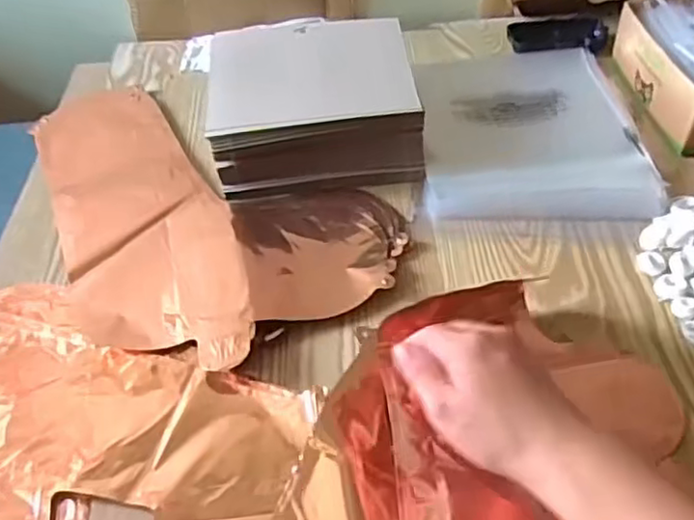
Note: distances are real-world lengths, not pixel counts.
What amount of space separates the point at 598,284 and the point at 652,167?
0.144 metres

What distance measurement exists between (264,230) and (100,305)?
15.1 cm

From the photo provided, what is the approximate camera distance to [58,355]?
1.675 feet

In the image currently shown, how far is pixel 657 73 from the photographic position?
2.106ft

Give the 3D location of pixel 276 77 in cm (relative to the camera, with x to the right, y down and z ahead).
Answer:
(-6.8, -17.6, 62.3)

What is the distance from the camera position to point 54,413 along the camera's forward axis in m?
0.482

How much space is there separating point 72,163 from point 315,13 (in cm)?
37.7

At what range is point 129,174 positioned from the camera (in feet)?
2.123

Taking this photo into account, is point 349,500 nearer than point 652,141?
Yes

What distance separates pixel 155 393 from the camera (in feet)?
1.586

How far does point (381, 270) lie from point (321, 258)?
0.053 metres

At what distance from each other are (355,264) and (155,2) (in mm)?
500

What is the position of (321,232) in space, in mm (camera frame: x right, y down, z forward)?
(-22, -25, 581)

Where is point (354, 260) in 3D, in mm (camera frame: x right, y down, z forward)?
(6, 0, 551)

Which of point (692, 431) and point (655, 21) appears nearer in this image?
point (692, 431)

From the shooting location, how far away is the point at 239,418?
1.526ft

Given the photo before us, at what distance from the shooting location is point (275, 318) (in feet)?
1.677

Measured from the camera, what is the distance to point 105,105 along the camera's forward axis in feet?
2.441

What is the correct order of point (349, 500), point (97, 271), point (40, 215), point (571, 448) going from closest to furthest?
point (571, 448) < point (349, 500) < point (97, 271) < point (40, 215)

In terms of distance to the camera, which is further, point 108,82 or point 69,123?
point 108,82

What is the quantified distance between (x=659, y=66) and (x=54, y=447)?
2.057ft

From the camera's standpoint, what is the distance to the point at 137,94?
2.507ft

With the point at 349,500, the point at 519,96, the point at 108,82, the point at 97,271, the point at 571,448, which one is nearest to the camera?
the point at 571,448
